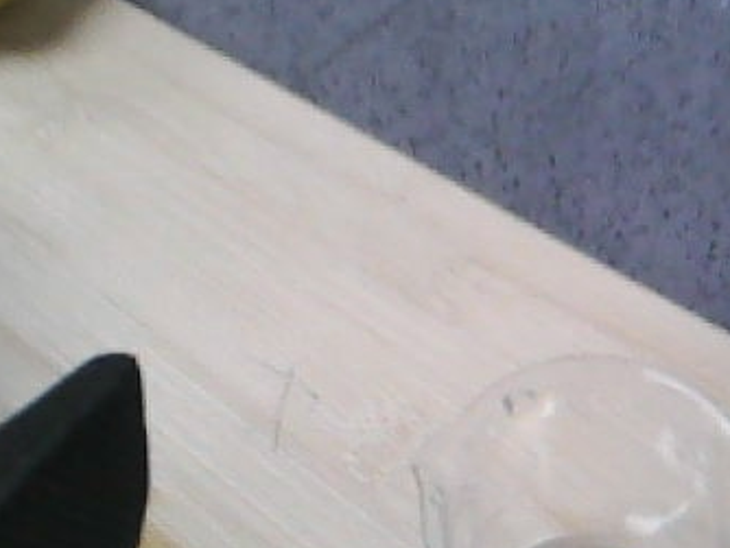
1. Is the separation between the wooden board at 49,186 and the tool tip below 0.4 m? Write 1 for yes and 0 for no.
1
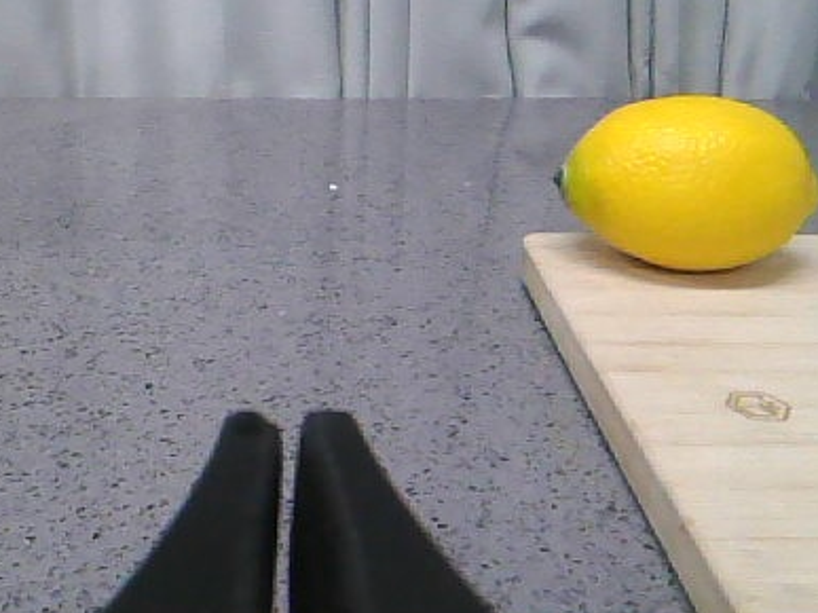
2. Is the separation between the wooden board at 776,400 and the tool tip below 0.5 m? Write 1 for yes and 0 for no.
1
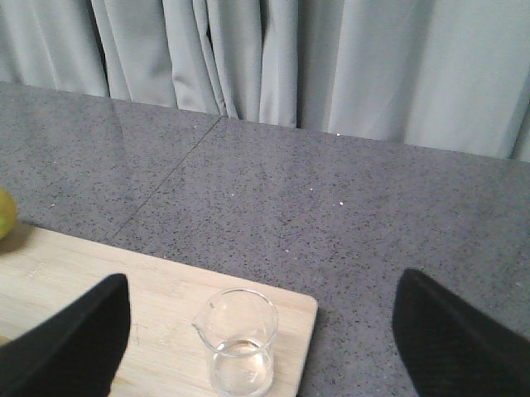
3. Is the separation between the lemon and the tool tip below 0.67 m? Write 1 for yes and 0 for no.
1
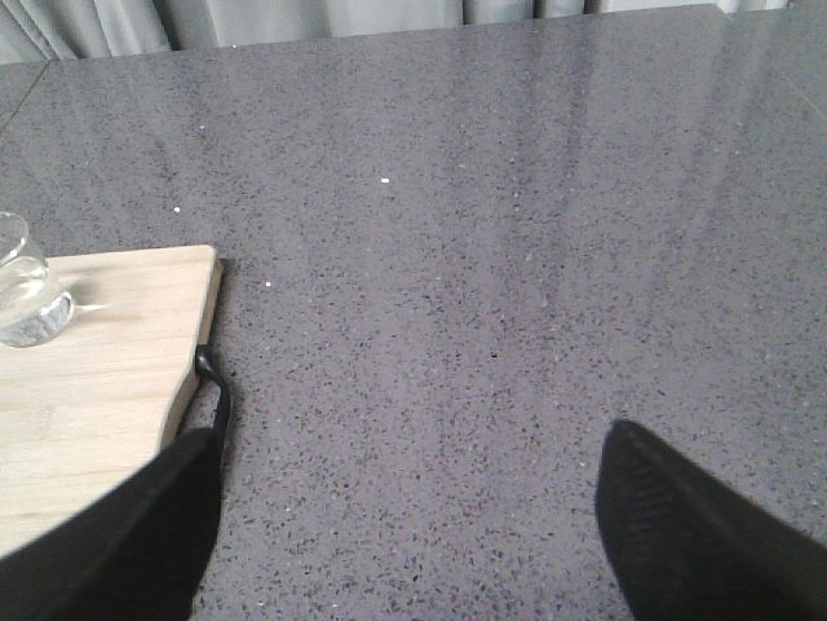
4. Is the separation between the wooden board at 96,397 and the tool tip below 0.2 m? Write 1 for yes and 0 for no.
0
